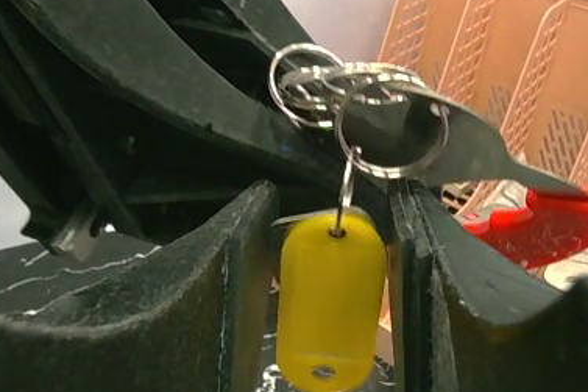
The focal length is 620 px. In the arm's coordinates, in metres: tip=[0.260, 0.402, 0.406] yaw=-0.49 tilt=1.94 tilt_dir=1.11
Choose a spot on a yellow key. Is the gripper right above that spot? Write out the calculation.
Yellow key: pixel (329, 302)
Spot straight below the gripper: (331, 189)
Gap right in the picture ≈ 0.000 m
Gap up in the picture ≈ -0.030 m
Picture right, in the arm's axes = (cos(yaw), sin(yaw)) = (cos(-0.49), sin(-0.49)) = (0.882, -0.471)
Picture up, in the arm's axes = (-sin(yaw), cos(yaw)) = (0.471, 0.882)
Move = gap right × picture right + gap up × picture up = 0.000 × (0.882, -0.471) + (-0.030) × (0.471, 0.882) = (-0.014, -0.026) m
Goal = tip + move = (0.260, 0.402) + (-0.014, -0.026) = (0.246, 0.376) m
Length of the move = √((-0.014)² + (-0.026)²) = 0.030 m
Lined up (within 0.02 m)? 0.030 ≥ 0.02, so no
